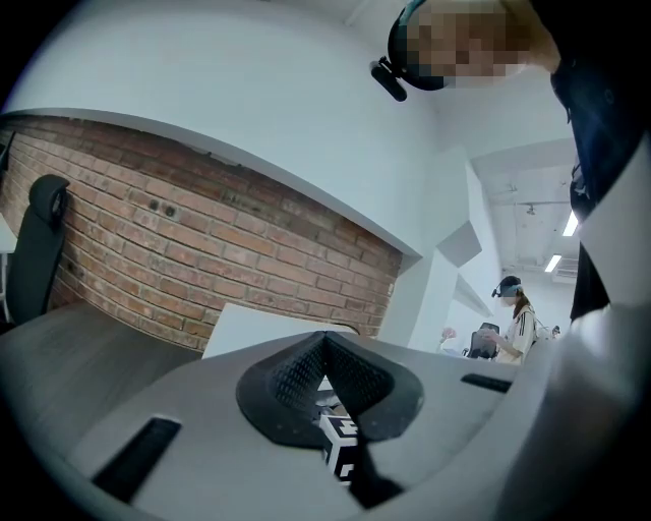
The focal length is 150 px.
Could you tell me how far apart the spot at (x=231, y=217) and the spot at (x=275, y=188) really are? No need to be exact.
About 182 mm, straight-line.
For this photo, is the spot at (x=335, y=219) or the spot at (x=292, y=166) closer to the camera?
Closer: the spot at (x=292, y=166)
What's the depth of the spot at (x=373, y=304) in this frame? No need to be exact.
Its depth is about 755 mm.
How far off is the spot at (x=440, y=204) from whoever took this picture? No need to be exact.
I'd say 683 mm.
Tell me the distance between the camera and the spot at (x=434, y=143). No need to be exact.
Roughly 803 mm from the viewpoint.
